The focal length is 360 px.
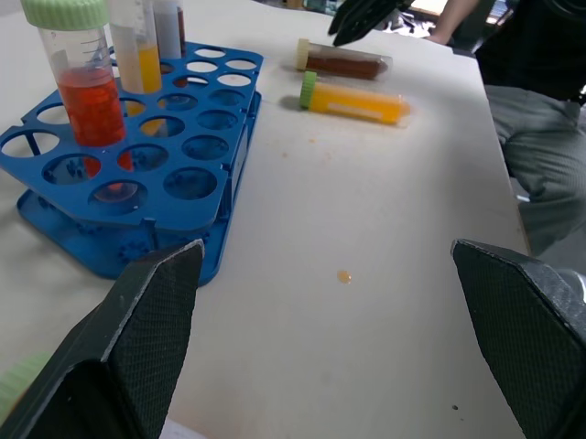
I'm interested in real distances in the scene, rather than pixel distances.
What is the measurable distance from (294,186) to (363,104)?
0.142m

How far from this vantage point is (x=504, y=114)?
3.095ft

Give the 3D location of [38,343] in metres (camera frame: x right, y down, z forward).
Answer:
(-0.115, 0.056, 0.163)

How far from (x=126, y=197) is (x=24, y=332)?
3.07 inches

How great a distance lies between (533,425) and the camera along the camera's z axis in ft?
0.222

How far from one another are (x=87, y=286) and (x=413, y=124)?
33.0 cm

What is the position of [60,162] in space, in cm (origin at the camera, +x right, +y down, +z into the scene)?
(-12.6, -3.2, 19.5)

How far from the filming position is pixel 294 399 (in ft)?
0.521

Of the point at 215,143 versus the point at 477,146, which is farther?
the point at 477,146

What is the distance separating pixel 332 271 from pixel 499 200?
174 millimetres

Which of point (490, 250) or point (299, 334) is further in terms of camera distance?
point (299, 334)

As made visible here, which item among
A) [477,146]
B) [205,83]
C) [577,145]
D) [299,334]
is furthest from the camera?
[577,145]

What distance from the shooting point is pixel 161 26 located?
11.39 inches

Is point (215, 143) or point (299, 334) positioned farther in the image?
point (215, 143)

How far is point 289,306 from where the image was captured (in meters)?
0.195

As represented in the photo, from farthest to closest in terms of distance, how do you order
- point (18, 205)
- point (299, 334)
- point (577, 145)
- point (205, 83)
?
point (577, 145), point (205, 83), point (18, 205), point (299, 334)

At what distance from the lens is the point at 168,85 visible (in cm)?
27.2

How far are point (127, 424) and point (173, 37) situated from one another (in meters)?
0.310

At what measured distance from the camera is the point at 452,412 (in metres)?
0.161

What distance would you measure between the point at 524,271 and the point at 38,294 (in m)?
0.208

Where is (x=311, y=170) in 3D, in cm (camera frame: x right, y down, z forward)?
(1.5, -4.1, 29.2)

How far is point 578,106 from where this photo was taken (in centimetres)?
94.0

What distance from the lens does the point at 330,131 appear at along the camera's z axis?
34.2 centimetres
